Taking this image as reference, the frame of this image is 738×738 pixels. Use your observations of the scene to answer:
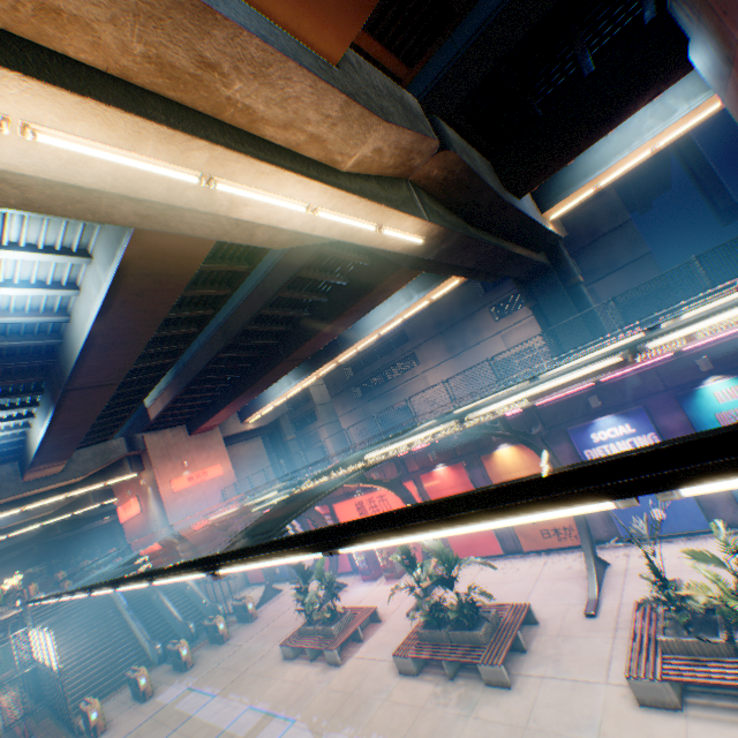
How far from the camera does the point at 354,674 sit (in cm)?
1284

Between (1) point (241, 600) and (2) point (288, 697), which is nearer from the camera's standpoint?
(2) point (288, 697)

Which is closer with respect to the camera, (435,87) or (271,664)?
(435,87)

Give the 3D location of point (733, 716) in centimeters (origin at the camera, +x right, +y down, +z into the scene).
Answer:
(665, 633, 672)

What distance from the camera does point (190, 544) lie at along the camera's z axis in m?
30.0

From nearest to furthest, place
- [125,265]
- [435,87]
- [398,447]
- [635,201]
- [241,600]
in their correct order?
[398,447] → [125,265] → [435,87] → [241,600] → [635,201]

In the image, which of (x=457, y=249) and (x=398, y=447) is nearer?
(x=398, y=447)

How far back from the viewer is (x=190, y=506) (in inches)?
1226

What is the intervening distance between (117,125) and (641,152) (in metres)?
19.9

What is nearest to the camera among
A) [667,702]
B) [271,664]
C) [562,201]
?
[667,702]

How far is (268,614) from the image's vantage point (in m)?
22.5

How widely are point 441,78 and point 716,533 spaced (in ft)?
46.0

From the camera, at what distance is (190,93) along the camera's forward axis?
5668mm

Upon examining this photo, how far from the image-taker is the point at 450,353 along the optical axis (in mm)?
39750

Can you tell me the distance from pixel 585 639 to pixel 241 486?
34005 millimetres

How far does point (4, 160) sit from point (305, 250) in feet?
38.7

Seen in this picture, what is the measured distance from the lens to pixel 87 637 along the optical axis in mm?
23750

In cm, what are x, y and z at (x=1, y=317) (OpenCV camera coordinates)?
(-1162, -162, 1167)

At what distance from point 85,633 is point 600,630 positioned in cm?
2980

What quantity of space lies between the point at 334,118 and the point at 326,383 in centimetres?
4608

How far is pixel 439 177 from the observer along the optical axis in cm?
1162

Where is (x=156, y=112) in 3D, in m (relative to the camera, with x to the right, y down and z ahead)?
(-3.08, -3.71, 5.34)

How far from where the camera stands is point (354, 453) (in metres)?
6.92
